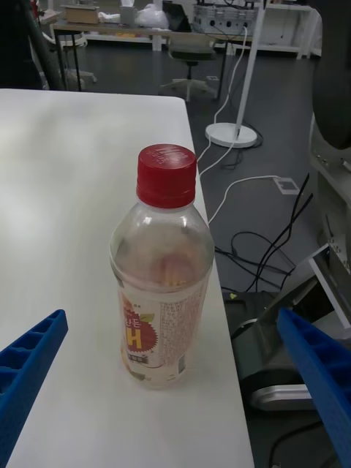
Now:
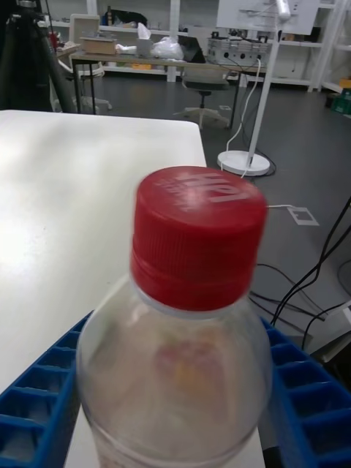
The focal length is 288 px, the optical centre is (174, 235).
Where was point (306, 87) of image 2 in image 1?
[295, 54]
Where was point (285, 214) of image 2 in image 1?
[271, 184]
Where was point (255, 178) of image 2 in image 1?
[242, 150]
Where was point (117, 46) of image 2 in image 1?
[100, 14]
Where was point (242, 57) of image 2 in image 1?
[228, 25]
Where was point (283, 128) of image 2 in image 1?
[270, 98]
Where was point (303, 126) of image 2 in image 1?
[290, 95]
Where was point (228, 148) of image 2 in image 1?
[216, 121]
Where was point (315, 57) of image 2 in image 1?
[304, 21]
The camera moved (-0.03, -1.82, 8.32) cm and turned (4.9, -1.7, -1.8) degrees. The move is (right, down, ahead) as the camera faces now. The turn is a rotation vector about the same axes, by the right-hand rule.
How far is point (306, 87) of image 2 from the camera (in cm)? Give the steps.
Same point in image 1: (295, 54)
Lens distortion: small
Without the rotation = (295, 54) rotated by (-4.9, 1.7, 1.8) degrees = (304, 88)
Shift in x = 304 − 306 = -2 px, too small to triangulate
Depth by eye ≈ 545.7 cm
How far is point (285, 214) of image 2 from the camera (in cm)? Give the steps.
Same point in image 1: (271, 184)
Lens distortion: small
Without the rotation = (271, 184) rotated by (-4.9, 1.7, 1.8) degrees = (281, 212)
Shift in x = 281 − 285 = -4 px, too small to triangulate
Depth by eye ≈ 192.5 cm
